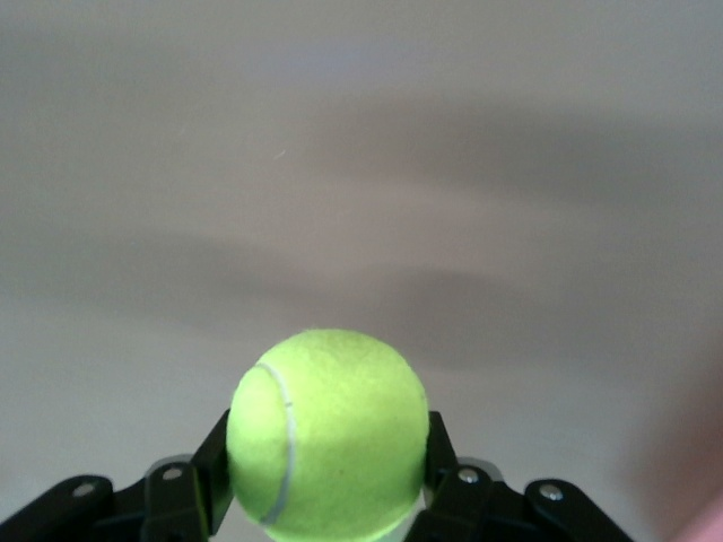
A string stretched from the surface at (458, 233) to the surface at (276, 431) would measure 12 centimetres.
In camera coordinates, the surface at (133, 17) has a depth of 16 centimetres.
In this photo, of the surface at (330, 437) and the surface at (333, 272), the one closer to the camera is the surface at (330, 437).
Along the camera's viewing axis, the surface at (276, 431) is 12 centimetres out.
As far as I can tell, the surface at (458, 233) is 19 centimetres from the camera.
The surface at (333, 272) and the surface at (330, 437) are 10 centimetres apart.
